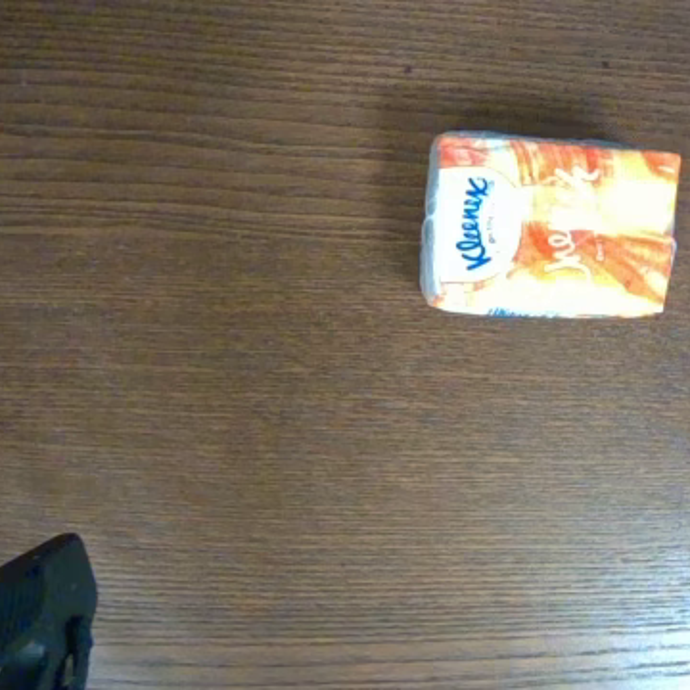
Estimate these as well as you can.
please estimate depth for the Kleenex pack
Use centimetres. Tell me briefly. Looks like 18.8 cm.
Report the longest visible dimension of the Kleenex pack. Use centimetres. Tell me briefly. It measures roughly 7.7 cm.
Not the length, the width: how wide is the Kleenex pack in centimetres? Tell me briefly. Close to 5.3 cm.
